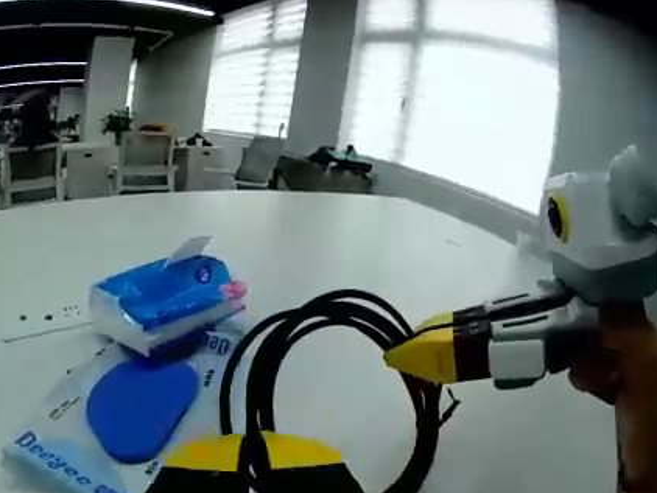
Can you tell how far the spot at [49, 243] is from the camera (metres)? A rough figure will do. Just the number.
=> 0.43
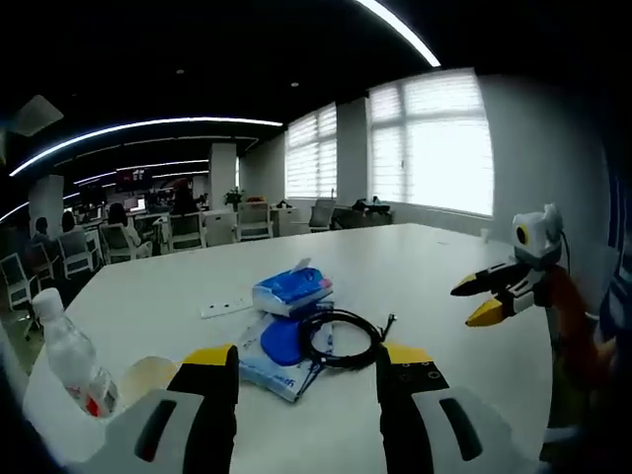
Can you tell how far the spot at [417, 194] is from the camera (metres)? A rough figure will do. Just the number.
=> 2.19
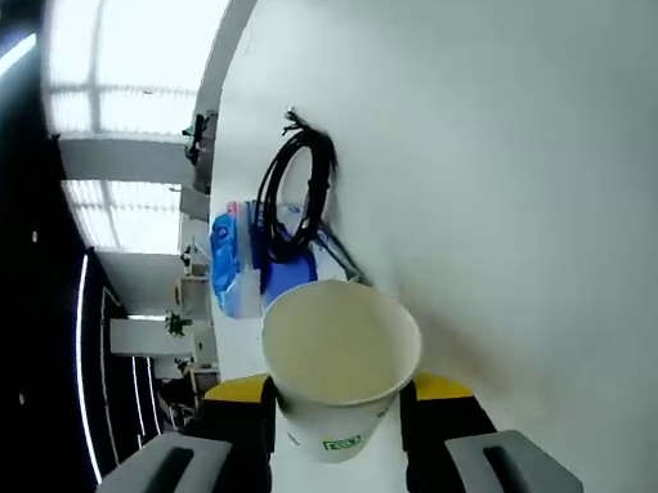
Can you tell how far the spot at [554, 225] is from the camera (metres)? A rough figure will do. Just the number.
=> 0.08
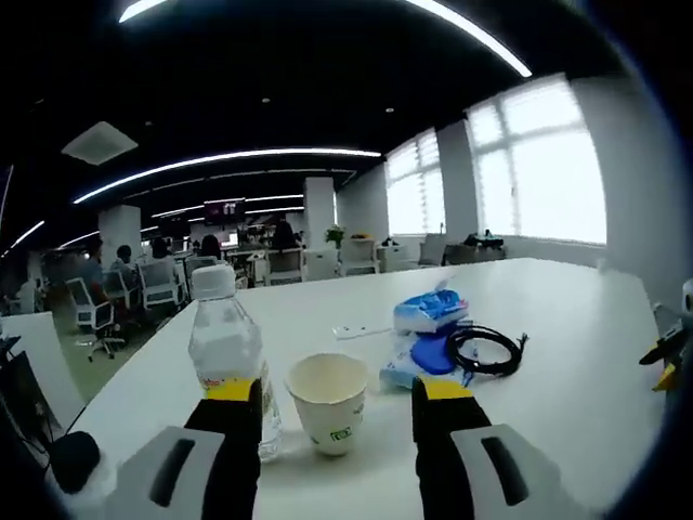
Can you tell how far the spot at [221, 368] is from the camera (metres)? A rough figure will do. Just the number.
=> 0.13
